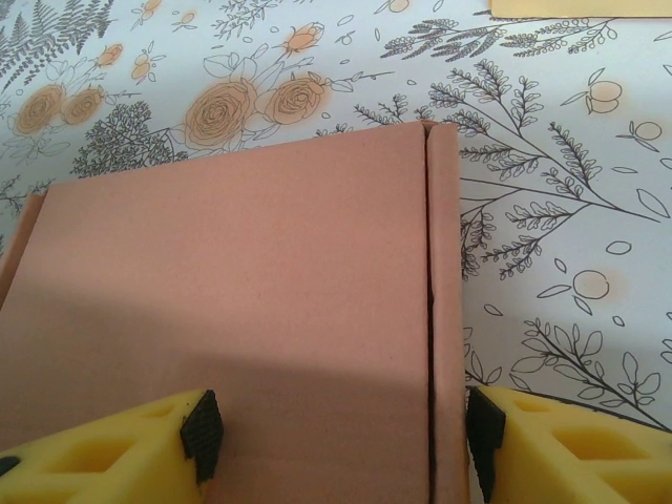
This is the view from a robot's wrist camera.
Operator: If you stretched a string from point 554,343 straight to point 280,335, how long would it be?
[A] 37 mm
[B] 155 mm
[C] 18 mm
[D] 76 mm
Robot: D
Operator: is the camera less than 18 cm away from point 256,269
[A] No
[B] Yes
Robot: B
